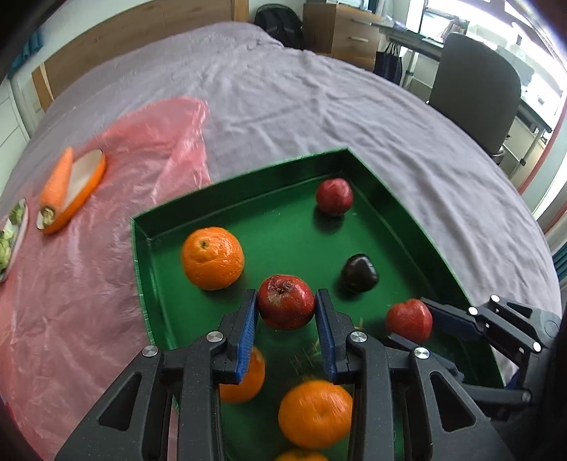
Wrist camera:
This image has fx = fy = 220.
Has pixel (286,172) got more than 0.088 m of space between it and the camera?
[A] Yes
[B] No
A
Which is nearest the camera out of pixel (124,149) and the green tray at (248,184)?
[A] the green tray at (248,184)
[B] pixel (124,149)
A
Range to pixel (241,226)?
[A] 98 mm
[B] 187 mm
B
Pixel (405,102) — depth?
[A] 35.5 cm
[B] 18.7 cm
A
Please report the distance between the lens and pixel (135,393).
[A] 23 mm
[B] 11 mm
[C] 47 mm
C
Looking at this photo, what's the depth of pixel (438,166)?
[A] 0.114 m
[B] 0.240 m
B
